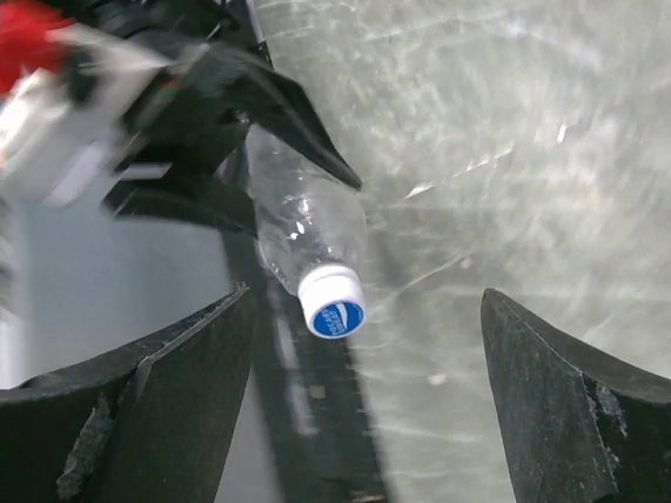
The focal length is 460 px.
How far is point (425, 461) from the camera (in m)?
0.401
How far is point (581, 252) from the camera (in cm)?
38.5
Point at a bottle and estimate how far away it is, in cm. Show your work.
Location: (309, 214)
Opposite edges: (257, 238), (365, 220)
Size in pixels = sqrt((365 - 257)^2 + (238 - 220)^2) = 109 px
Physical size ≈ 6.4 cm
Distance = focal length * physical size / size in pixels = 460 * 6.4 / 109 = 27.0 cm
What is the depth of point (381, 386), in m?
0.429
